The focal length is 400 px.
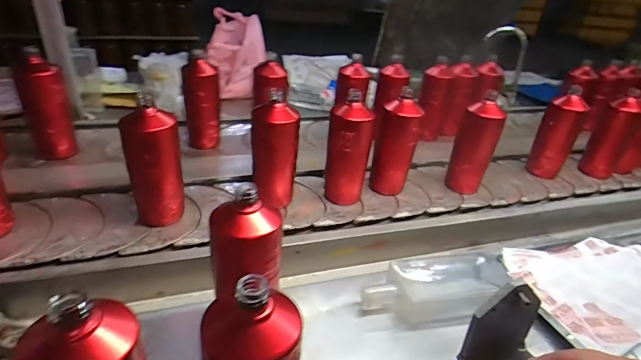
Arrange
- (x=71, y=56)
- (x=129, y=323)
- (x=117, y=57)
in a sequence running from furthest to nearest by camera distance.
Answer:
(x=117, y=57) > (x=71, y=56) > (x=129, y=323)

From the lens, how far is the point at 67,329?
286 mm

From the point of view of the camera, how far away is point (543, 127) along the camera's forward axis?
3.207 ft

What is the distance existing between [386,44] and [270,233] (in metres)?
1.341

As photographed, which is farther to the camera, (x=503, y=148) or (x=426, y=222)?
(x=503, y=148)

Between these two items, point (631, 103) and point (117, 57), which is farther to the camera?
point (117, 57)

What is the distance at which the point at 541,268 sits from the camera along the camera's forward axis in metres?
0.699

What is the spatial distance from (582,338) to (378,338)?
11.49 inches

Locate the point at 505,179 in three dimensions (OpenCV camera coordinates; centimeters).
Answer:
(43.9, -0.2, 94.9)

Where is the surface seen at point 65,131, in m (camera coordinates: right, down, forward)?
(-0.530, -0.100, 0.831)

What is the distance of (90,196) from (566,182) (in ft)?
3.441

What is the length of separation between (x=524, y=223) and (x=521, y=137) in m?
0.428

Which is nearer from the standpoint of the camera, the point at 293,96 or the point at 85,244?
the point at 85,244

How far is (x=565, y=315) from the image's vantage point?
0.606 m

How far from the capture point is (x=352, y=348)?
0.523 m

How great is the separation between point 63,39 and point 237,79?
47.0 centimetres

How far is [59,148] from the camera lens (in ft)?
2.709

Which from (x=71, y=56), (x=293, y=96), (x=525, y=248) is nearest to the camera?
(x=525, y=248)

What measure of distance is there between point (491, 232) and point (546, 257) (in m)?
0.112

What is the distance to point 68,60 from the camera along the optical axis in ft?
3.135

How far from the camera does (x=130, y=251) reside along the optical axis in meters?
0.610

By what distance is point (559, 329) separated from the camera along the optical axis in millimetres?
572

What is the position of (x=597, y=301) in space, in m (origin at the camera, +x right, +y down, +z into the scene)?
(0.453, 0.198, 0.653)
